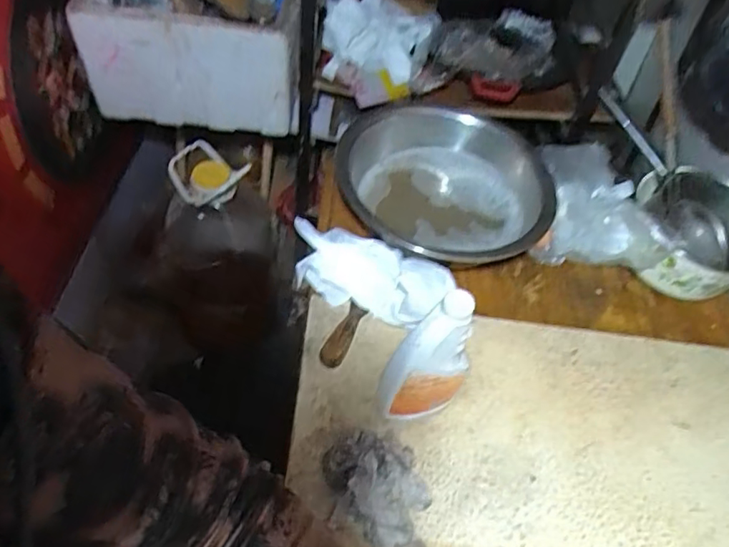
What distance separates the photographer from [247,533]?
0.297 meters

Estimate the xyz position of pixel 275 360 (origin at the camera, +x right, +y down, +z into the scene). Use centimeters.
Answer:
(-26.0, 25.5, 164.7)

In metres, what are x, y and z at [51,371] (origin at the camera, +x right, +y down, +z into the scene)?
(-0.131, 0.041, 0.235)

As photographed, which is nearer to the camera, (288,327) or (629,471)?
(629,471)

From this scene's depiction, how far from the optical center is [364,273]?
74.2 centimetres

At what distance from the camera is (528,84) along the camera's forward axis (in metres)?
1.311

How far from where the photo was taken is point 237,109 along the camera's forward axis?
123.0 centimetres

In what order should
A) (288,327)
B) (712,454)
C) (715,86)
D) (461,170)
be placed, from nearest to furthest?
(712,454) < (461,170) < (715,86) < (288,327)

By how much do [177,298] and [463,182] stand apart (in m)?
0.970

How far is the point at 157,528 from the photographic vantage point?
0.893ft

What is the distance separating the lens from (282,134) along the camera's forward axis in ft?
4.258

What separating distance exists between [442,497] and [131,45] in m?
1.040

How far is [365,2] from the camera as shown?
4.437 feet

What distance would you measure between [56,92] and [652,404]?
126.0 centimetres

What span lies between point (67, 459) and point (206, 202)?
1041mm

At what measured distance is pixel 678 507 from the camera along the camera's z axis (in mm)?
653

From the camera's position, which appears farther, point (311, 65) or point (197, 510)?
point (311, 65)

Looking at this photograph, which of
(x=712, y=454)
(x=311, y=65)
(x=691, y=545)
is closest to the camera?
(x=691, y=545)

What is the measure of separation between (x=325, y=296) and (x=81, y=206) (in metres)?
0.847

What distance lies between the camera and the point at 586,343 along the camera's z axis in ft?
2.564

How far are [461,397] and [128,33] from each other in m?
0.965

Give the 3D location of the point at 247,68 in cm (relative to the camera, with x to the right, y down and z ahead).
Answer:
(-23.8, -41.7, 114.0)

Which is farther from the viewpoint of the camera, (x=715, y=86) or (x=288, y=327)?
(x=288, y=327)
